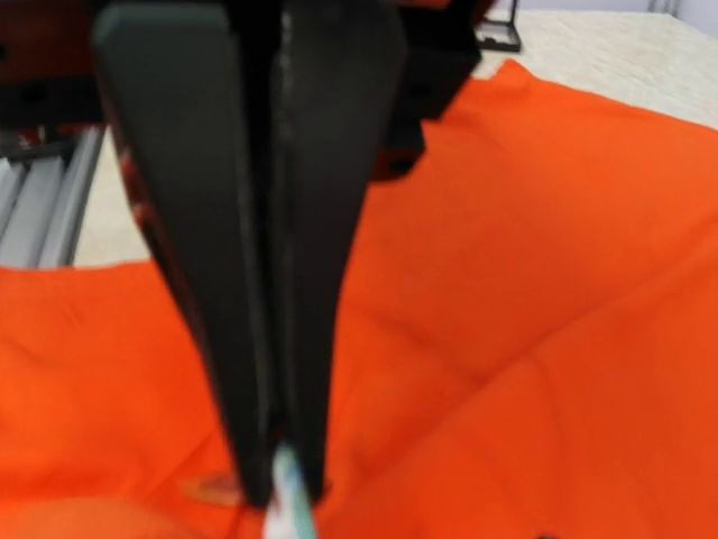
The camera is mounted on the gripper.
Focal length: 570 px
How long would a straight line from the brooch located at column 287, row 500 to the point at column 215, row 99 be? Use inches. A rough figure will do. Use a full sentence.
The distance separating the brooch located at column 287, row 500 and the point at column 215, row 99 is roughly 2 inches.
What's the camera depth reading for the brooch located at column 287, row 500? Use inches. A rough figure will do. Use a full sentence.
From the viewpoint of this photo, the brooch located at column 287, row 500 is 3 inches away.
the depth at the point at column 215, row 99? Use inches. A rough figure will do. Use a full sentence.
The point at column 215, row 99 lies at roughly 3 inches from the camera.
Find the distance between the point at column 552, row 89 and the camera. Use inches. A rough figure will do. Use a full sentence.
The distance from the camera to the point at column 552, row 89 is 17 inches.
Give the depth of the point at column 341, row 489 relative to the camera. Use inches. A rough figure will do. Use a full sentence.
In camera coordinates, the point at column 341, row 489 has a depth of 8 inches.
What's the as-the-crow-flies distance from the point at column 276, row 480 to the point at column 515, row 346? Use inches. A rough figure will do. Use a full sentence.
The actual distance between the point at column 276, row 480 and the point at column 515, row 346 is close to 7 inches.
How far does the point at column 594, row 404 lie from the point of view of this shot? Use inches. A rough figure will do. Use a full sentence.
From the viewpoint of this photo, the point at column 594, row 404 is 9 inches away.
